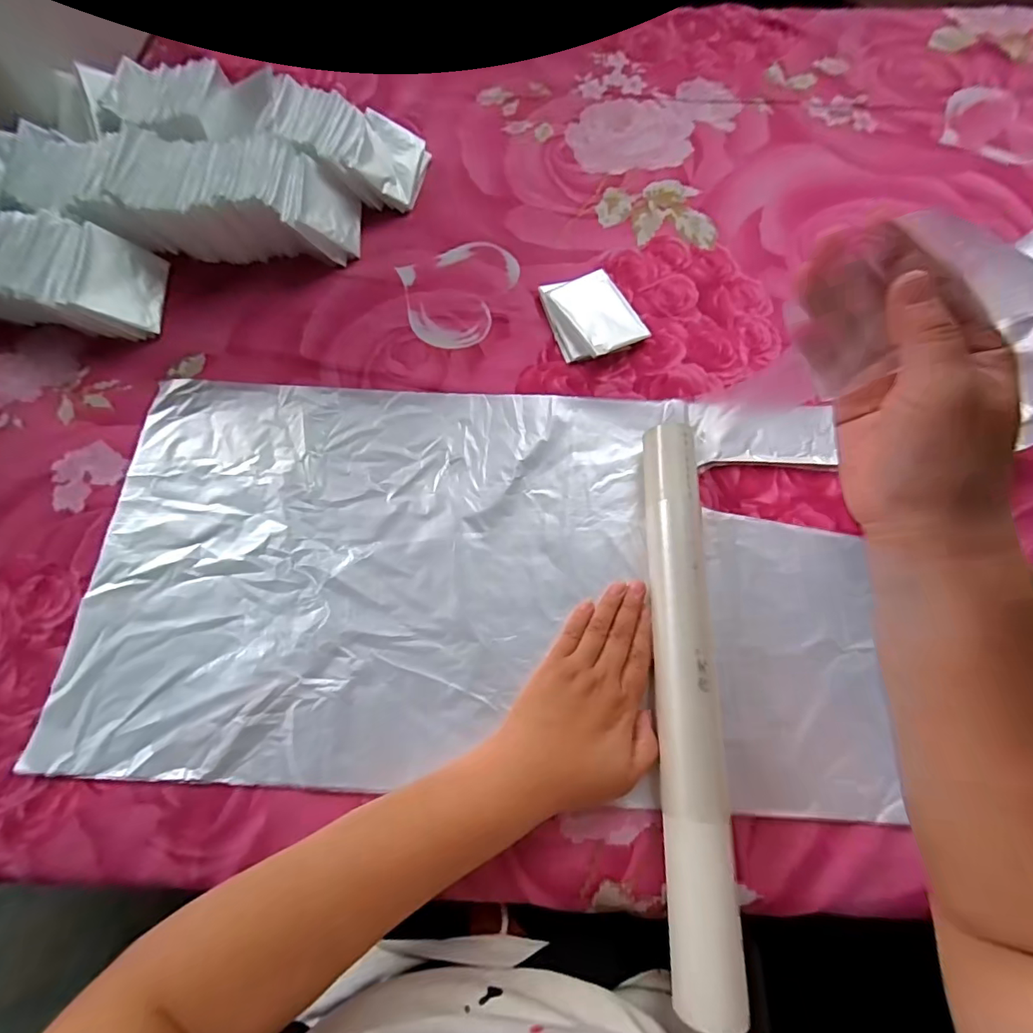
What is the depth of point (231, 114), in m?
0.453
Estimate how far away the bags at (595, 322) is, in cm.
43.6
